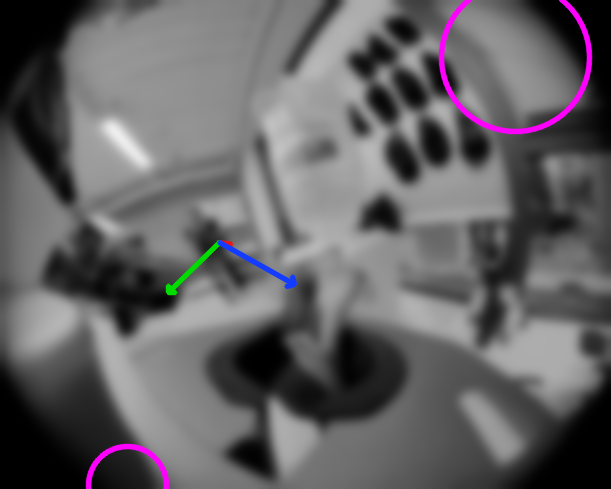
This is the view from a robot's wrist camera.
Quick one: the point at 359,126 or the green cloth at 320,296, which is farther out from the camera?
The point at 359,126
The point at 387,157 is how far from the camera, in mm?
Approx. 597 millimetres
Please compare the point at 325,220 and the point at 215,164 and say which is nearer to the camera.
The point at 325,220
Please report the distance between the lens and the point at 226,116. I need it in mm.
Approx. 1683 millimetres
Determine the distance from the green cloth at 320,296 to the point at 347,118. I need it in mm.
Approx. 453 millimetres
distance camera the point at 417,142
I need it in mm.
Approx. 501 millimetres
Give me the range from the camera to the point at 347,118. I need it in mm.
Approx. 321 millimetres
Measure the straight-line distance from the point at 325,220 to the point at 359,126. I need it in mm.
Approx. 753 millimetres
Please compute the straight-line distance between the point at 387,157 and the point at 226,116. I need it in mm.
Approx. 2535 millimetres
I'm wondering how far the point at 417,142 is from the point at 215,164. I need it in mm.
Approx. 3598 millimetres
